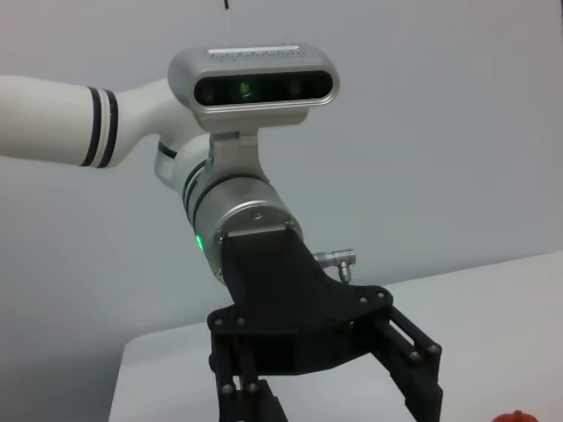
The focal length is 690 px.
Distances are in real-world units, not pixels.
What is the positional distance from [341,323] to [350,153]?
1.812ft

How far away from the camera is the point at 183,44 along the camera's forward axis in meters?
0.821

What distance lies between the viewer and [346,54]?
2.762 ft

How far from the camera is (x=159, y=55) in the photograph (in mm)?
819

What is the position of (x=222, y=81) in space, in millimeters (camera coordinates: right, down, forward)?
(-31, -67, 362)

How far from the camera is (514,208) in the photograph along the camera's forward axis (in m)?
0.898

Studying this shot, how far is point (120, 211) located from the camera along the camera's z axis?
83.4 centimetres

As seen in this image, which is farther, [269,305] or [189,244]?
[189,244]

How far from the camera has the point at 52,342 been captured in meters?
0.850

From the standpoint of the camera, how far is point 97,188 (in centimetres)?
83.0

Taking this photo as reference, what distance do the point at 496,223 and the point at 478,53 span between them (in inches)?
8.52

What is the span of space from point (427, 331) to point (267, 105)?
40.8cm

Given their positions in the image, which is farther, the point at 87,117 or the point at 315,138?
the point at 315,138

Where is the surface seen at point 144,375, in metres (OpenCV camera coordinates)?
(-0.139, 0.168, 0.706)

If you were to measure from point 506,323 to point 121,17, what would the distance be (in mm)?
541

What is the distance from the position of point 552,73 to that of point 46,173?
2.058 ft

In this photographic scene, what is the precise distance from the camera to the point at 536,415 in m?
0.514

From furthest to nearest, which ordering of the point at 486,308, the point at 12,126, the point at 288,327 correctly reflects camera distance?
the point at 486,308
the point at 12,126
the point at 288,327

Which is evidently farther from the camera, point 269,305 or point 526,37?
point 526,37

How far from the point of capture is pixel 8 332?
0.842 meters

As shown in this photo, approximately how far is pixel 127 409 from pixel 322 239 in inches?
13.57

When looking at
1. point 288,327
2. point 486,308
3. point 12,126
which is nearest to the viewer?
point 288,327

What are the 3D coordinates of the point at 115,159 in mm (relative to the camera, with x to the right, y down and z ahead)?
(-132, -41, 549)
